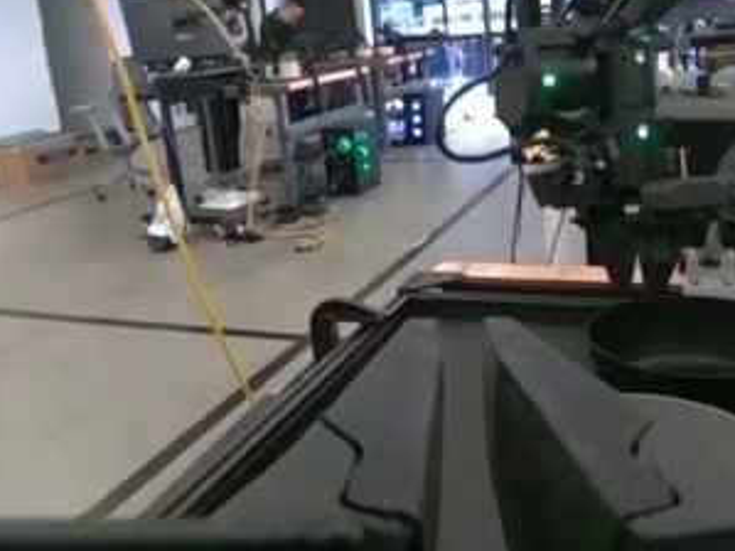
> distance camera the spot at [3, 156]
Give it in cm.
691.1
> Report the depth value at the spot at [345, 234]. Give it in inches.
196.6
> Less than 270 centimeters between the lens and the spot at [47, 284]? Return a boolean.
False
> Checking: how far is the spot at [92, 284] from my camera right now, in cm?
454.6
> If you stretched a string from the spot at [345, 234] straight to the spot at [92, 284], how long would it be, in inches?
59.7
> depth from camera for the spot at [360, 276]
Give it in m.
4.174
